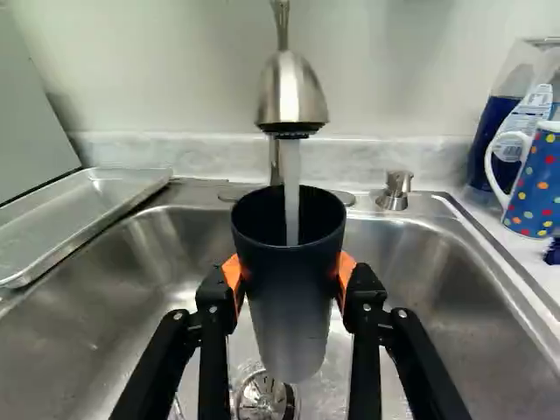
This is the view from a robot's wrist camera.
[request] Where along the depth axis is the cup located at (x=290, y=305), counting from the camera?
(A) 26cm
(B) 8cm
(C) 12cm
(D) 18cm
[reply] (C)
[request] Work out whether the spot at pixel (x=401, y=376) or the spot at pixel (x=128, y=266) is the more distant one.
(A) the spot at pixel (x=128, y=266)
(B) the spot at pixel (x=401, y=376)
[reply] (A)
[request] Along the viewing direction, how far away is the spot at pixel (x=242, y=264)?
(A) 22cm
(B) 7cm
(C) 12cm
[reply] (C)
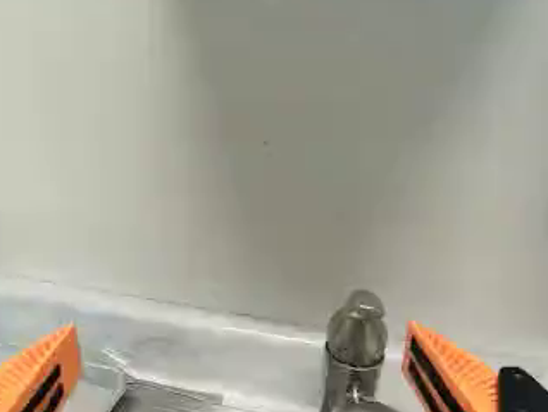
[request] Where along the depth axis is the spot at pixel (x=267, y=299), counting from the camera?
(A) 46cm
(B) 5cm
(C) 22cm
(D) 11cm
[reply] (A)
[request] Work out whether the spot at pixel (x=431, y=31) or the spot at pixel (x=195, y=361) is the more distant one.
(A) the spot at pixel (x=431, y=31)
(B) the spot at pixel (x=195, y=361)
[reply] (B)
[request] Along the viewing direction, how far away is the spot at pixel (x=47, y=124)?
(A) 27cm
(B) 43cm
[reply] (B)
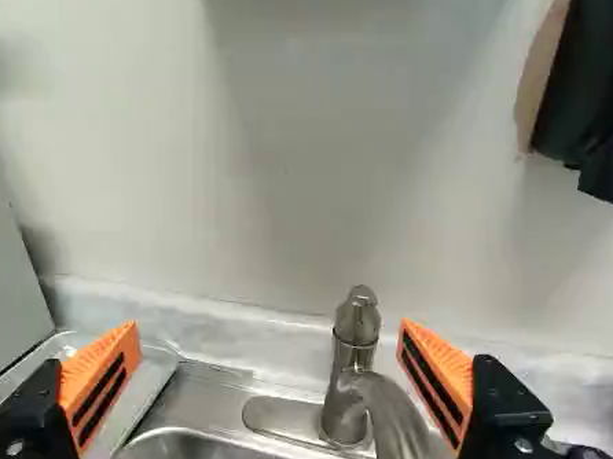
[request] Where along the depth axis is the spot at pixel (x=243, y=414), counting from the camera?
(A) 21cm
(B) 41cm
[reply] (B)
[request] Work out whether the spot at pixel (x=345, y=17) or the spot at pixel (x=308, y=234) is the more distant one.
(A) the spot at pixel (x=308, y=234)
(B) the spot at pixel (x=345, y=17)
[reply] (A)
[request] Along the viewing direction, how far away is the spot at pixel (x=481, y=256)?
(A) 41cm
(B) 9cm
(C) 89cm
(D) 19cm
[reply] (A)
